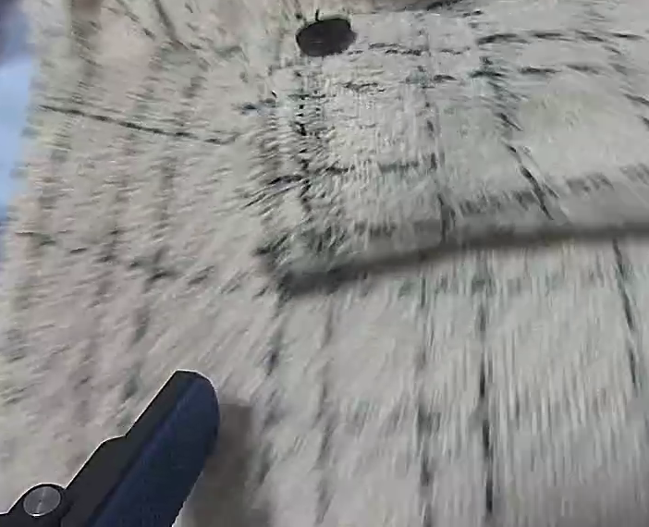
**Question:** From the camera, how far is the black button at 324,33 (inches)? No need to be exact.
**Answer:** About 6 inches from the camera.

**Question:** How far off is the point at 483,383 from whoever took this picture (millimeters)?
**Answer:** Looks like 114 millimeters.

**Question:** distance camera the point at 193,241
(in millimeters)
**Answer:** 138 millimeters from the camera.

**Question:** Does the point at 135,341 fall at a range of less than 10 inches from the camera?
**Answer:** Yes

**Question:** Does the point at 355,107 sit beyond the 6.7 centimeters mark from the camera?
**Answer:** Yes

